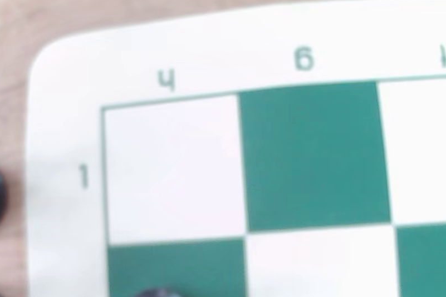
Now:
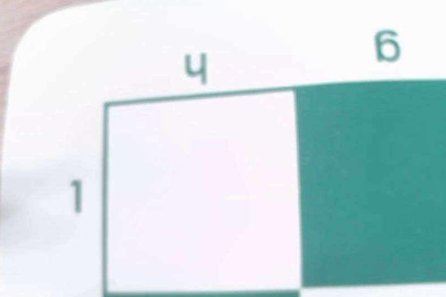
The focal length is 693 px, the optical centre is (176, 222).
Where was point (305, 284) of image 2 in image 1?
[249, 231]
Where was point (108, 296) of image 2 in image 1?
[110, 248]
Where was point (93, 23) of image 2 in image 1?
[89, 47]
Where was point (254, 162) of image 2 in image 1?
[210, 147]
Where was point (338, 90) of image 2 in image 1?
[269, 93]
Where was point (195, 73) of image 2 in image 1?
[166, 84]
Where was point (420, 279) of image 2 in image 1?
[331, 225]
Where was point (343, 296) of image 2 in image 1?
[276, 238]
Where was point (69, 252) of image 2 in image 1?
[80, 217]
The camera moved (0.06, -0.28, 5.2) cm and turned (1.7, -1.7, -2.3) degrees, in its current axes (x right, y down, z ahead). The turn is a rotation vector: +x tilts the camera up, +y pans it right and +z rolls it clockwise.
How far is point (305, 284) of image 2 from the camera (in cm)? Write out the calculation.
Same point in image 1: (249, 231)
Lens distortion: small
With the camera's turn undone = (249, 231) rotated by (-1.7, 1.7, 2.3) degrees = (269, 255)
Parallax in x = 269 - 305 = -36 px
Pixels from centre = 269 - 176 = 93 px
Depth = (focal length * move right - pixels from centre * move ahead) / parallax = (693 * 0.06 - 93 * 5.2) / (-36) = (41.58 - 483.6) / (-36) = -442.02 / (-36) = 12.3 cm
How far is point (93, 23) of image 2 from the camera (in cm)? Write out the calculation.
Same point in image 1: (89, 47)
Lens distortion: too large to triangulate
Depth by eye: about 13.9 cm
